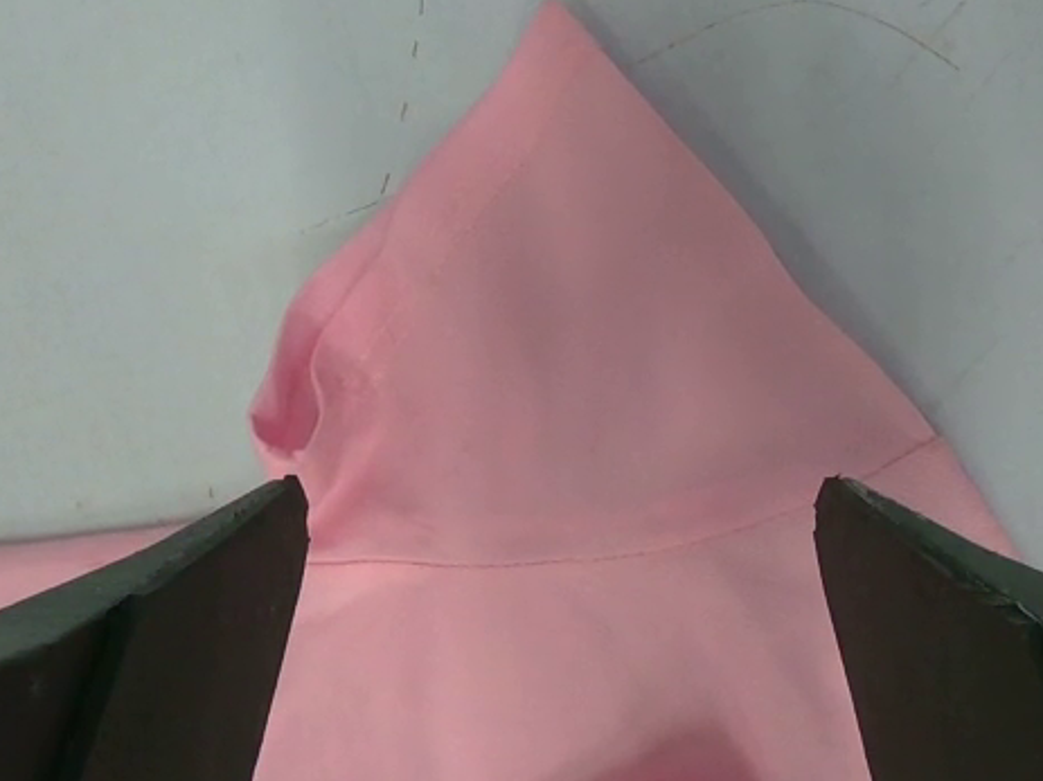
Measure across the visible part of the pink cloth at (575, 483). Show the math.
Actual size ≈ 18.4 cm
Endpoints: (262, 456), (992, 520)
Size in the image = √((992 − 262)² + (520 − 456)²) = 733 px
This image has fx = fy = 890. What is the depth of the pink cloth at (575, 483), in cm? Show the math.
Distance = focal length × actual size ÷ size in the image = 890 × 18.4 ÷ 733 = 22.3 cm
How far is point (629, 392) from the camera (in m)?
0.225
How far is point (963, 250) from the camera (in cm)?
19.3
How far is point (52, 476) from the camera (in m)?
0.313
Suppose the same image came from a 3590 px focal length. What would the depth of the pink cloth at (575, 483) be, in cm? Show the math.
Distance = focal length × actual size ÷ size in the image = 3590 × 18.4 ÷ 733 = 90.1 cm
